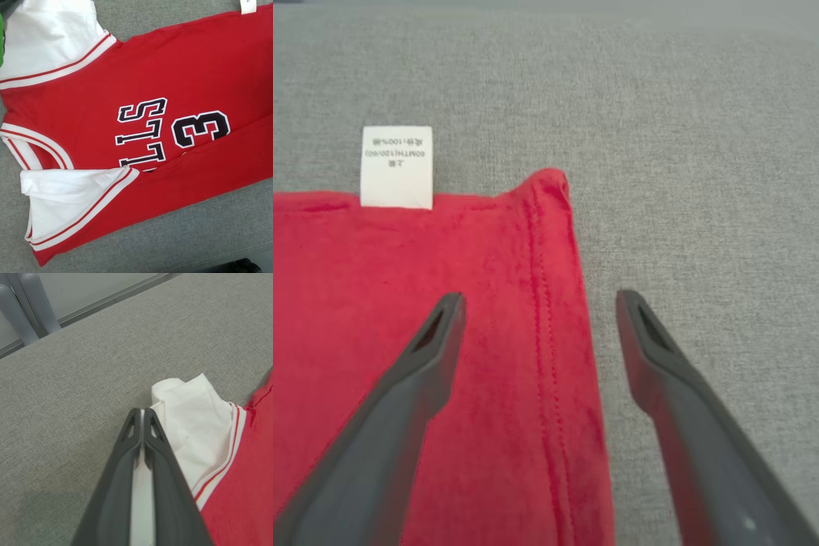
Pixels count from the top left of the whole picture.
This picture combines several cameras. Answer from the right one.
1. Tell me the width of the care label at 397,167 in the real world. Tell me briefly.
2.7 centimeters, roughly.
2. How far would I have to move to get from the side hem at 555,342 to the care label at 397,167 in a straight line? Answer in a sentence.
My estimate is 8.8 centimeters.
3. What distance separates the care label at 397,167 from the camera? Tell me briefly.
14.1 centimeters or so.
